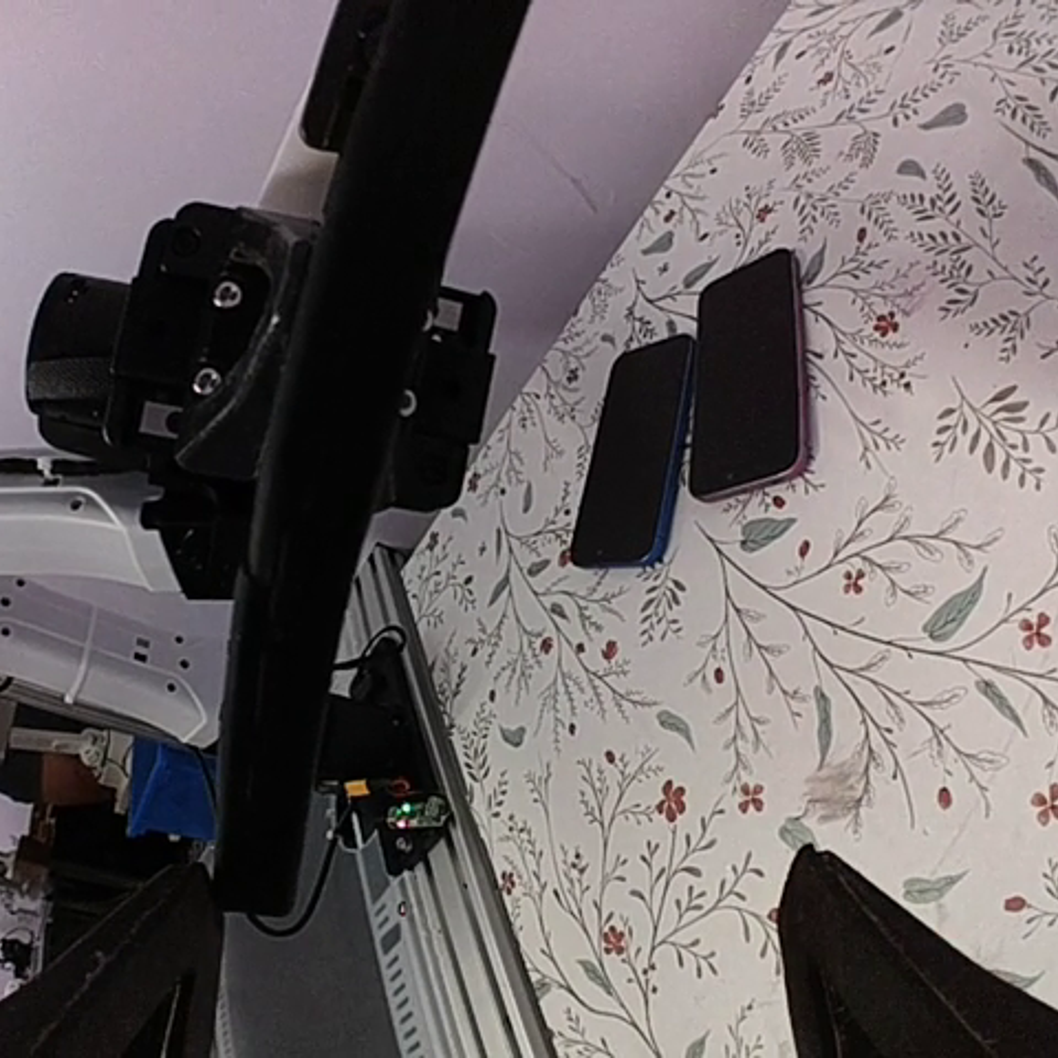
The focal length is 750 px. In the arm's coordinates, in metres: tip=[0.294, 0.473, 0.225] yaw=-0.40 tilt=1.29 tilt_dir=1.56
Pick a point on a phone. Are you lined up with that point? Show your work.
Phone: at (633, 472)
Spot straight below the gripper: (993, 898)
Offset right in the picture ~ -0.122 m
Offset up in the picture ~ 0.268 m
Picture right, in the arm's axes = (cos(yaw), sin(yaw)) = (cos(-0.40), sin(-0.40)) = (0.921, -0.389)
Picture up, in the arm's axes = (-sin(yaw), cos(yaw)) = (0.389, 0.921)
Move = offset right * picture right + offset up * picture up = -0.122 * (0.921, -0.389) + 0.268 * (0.389, 0.921) = (-0.008, 0.294) m
Target = tip + move = (0.294, 0.473) + (-0.008, 0.294) = (0.286, 0.767) m
Distance to move = sqrt((-0.008)**2 + 0.294**2) = 0.294 m
Lined up (within 0.02 m)? 0.294 >= 0.02, so no
